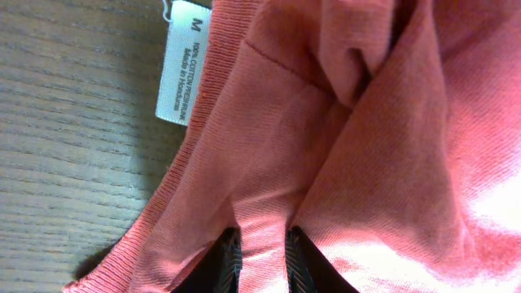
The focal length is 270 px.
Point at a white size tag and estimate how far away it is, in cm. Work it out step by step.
Pixel: (181, 72)
Edge pixels: (163, 60), (203, 65)
Size in the image = √((203 − 163)² + (65 − 60)²) = 40 px
True size ≈ 1.1 cm
Depth = focal length × true size ÷ size in the image = 270 × 1.1 ÷ 40 = 7.4 cm
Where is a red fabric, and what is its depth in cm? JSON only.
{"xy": [262, 203], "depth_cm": 9.0}
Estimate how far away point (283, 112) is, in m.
0.079
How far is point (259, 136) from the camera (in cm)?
8.0
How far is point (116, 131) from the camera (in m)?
0.077
